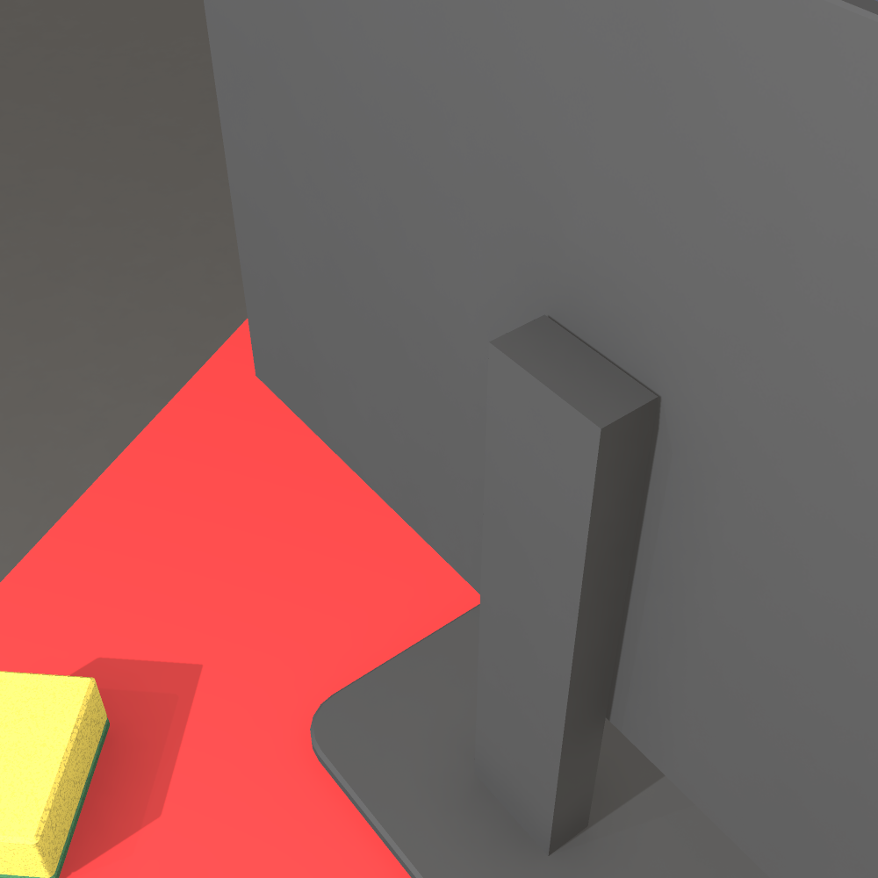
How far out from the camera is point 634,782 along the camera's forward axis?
0.583 meters

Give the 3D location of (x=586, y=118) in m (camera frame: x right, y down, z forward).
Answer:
(0.044, -0.095, 0.355)

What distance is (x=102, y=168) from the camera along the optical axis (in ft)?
8.310

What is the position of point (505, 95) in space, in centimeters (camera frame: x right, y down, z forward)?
(2.1, -11.0, 38.2)

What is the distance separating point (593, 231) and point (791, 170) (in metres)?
0.084

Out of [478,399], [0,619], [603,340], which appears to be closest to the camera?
[603,340]

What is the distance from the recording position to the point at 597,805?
0.574 metres

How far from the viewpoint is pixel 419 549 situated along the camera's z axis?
70.8 centimetres

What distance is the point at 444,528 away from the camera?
21.93 inches

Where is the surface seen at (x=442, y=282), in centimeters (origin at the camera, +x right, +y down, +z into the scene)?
(0.2, -6.1, 46.3)

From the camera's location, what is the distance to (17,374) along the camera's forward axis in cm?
203.3

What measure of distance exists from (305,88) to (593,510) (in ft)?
0.712

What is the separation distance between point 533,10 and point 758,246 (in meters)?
0.100

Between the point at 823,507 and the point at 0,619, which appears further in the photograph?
the point at 0,619

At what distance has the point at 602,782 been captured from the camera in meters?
0.583

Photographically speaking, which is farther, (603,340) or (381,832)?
(381,832)

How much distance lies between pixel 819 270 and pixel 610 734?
13.90 inches

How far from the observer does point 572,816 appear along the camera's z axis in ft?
1.789

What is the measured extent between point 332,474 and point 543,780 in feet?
0.943

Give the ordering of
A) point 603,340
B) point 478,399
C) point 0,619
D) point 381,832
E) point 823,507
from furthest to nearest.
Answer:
point 0,619, point 381,832, point 478,399, point 603,340, point 823,507

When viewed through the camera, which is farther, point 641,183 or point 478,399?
point 478,399

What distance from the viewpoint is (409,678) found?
0.628m

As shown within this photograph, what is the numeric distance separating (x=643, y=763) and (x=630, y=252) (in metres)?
0.317
